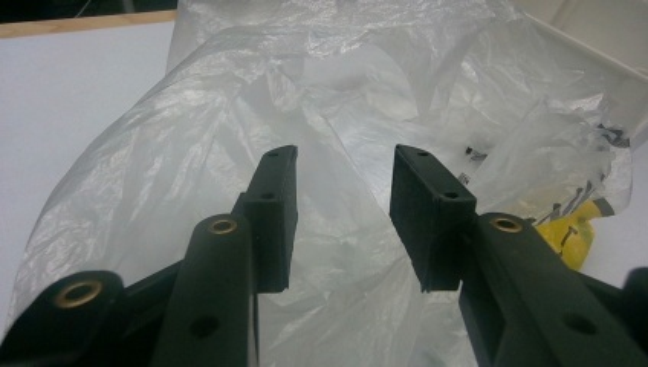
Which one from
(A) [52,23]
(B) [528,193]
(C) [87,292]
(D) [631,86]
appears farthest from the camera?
(A) [52,23]

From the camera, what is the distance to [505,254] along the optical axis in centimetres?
6.2

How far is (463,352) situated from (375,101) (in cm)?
20.6

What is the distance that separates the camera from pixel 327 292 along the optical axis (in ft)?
0.558

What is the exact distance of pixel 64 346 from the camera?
50mm

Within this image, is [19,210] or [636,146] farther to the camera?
[636,146]

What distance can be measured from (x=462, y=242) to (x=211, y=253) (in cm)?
5.6

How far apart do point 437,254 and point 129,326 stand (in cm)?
6.8

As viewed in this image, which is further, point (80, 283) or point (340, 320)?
point (340, 320)

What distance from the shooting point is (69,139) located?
21.6cm

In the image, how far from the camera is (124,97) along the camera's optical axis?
25.4cm

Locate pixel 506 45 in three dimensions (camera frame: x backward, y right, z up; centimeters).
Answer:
(-23.6, 13.2, 9.9)

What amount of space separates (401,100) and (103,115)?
23.9 centimetres

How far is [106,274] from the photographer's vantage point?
6.4cm

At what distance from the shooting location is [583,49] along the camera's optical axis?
0.929 feet

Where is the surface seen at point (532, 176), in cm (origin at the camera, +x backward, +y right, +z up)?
(-16.1, 10.3, 0.3)

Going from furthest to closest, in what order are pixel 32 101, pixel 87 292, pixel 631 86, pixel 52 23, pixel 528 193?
pixel 52 23, pixel 631 86, pixel 32 101, pixel 528 193, pixel 87 292

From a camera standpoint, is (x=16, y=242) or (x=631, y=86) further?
(x=631, y=86)

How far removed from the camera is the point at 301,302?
164 mm

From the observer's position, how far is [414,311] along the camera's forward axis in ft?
0.574

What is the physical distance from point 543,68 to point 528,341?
261 mm

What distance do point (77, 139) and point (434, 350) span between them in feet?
0.826

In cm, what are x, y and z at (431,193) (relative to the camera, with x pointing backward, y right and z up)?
(-7.9, 2.6, -0.3)
